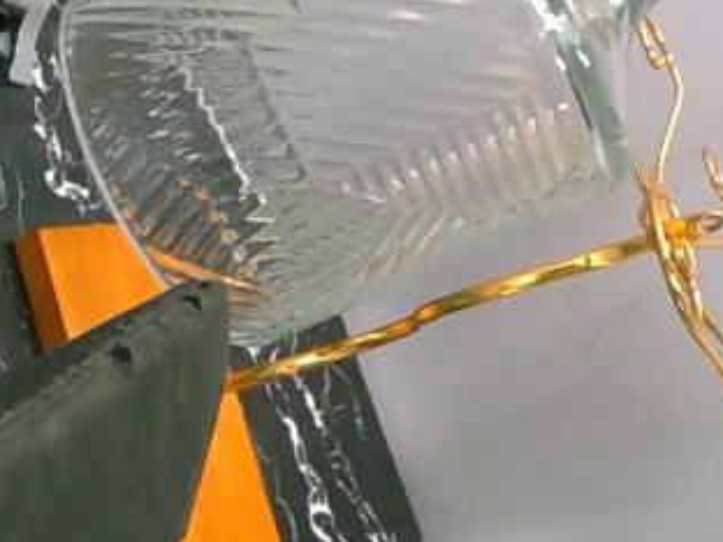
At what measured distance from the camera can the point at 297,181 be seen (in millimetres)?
148

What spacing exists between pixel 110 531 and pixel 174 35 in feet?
0.23

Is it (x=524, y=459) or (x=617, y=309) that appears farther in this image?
(x=524, y=459)

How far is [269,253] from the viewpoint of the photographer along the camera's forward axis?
15.4 centimetres

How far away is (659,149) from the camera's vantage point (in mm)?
710

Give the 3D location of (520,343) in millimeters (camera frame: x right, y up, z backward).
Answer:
(127, -57, -788)

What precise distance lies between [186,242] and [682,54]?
0.62m

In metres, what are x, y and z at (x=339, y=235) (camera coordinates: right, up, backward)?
(-0.003, 0.006, -0.152)

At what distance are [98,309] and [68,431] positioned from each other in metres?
0.48

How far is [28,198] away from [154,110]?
456mm

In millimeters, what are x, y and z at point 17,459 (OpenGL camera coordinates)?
(-30, -17, -98)

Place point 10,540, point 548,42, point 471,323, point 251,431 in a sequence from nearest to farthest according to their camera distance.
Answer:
1. point 10,540
2. point 548,42
3. point 251,431
4. point 471,323

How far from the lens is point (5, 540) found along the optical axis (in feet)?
0.32

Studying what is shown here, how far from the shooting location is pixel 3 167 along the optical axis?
0.57 m

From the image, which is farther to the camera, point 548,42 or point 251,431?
point 251,431

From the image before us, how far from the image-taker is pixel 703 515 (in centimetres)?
75.9

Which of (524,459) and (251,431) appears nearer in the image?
(251,431)

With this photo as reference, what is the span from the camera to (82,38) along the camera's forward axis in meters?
0.15

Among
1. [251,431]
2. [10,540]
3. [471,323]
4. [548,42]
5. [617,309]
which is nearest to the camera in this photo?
[10,540]

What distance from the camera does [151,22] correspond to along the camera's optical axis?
15.0 cm

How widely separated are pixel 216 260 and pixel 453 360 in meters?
0.67

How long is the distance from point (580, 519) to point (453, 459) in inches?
4.52

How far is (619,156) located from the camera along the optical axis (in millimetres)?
148
